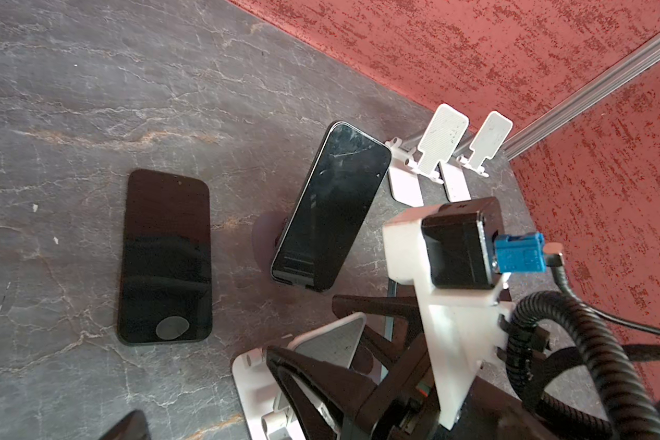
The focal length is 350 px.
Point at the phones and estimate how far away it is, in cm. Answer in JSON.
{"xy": [164, 257], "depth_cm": 30.5}
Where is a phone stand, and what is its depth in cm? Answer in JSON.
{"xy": [255, 392], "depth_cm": 30.6}
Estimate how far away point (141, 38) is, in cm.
40.0
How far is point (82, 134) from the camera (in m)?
0.317
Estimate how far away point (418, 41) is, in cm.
64.5
